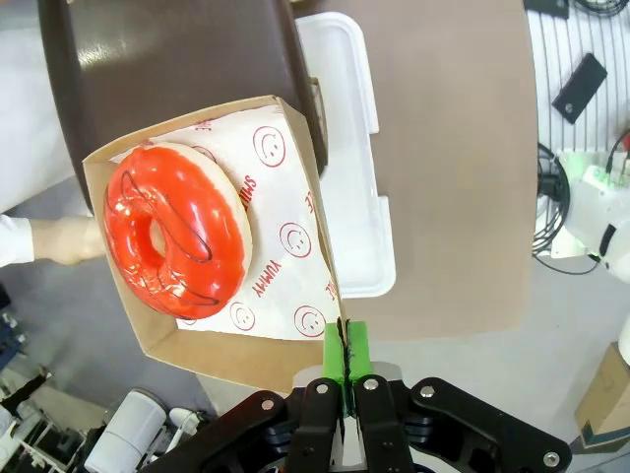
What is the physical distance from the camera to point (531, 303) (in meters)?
1.481

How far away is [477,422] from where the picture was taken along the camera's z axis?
83 millimetres

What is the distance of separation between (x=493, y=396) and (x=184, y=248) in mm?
2228

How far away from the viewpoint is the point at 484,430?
0.259 ft

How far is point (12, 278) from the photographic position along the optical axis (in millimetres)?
2411

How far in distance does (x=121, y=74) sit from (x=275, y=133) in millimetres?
280

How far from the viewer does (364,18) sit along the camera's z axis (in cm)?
43.5

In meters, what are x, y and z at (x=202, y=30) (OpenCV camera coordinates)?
(-0.103, -0.194, 0.277)

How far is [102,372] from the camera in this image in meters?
2.672

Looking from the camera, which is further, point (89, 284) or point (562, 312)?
point (89, 284)

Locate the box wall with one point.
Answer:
[320, 212]

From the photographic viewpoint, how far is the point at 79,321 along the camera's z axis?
2381 mm

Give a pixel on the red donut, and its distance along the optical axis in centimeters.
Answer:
[177, 241], 13.9 centimeters

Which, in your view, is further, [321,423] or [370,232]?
[370,232]

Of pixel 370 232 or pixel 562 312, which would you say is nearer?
pixel 370 232

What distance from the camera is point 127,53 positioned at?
297mm

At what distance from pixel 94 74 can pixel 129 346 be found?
2.527 m

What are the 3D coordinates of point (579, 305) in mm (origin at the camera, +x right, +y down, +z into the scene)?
(1347, 327, 1437)

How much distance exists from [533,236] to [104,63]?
0.675 meters
